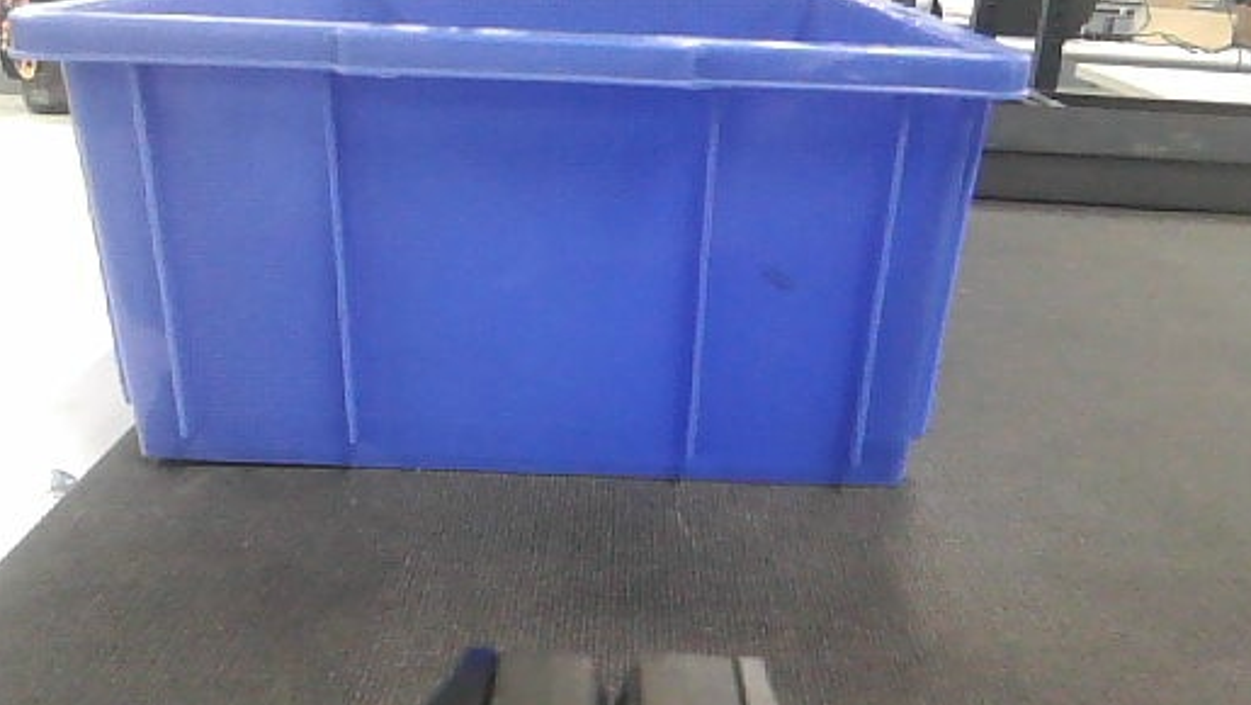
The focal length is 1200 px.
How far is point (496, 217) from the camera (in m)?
0.443
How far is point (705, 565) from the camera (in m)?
0.428
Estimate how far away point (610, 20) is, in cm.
81.1
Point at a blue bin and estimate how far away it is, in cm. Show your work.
Pixel: (521, 268)
Endpoints: (91, 204), (965, 235)
Size in the image = √((965 - 91)² + (235 - 204)²) = 875 px
Physical size ≈ 32.3 cm
Distance from the camera = focal length × physical size / size in the image = 1200 × 32.3 / 875 = 44.3 cm
